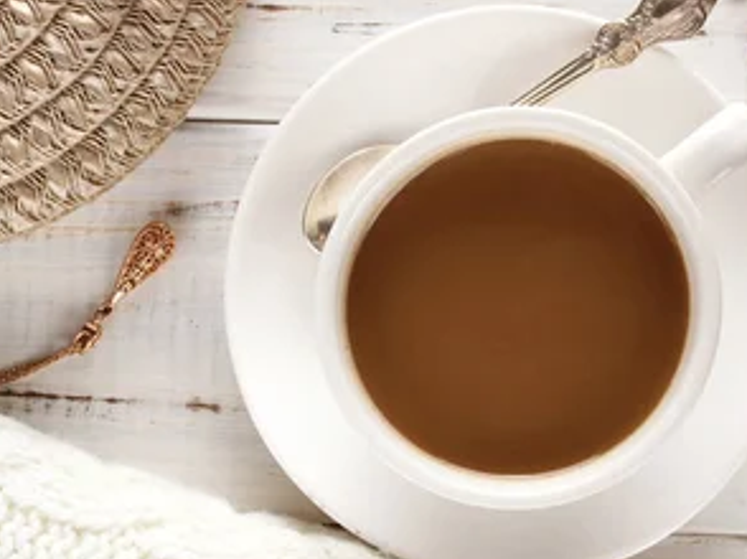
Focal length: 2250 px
### Could you estimate how far the cup handle at (717, 148) is from the camera? Roughly is fine.
535 millimeters

### In this picture, how far from the camera is the silver spoon? Roughly is fine.
567 millimeters

### What distance separates the white coffee cup at (651, 181) from the camera? Roughly is fine.
539 millimeters

### How far apart are the cup handle at (717, 148) and the silver spoon at (603, 52) in real space, point to point? Roughly is fine.
48 millimeters

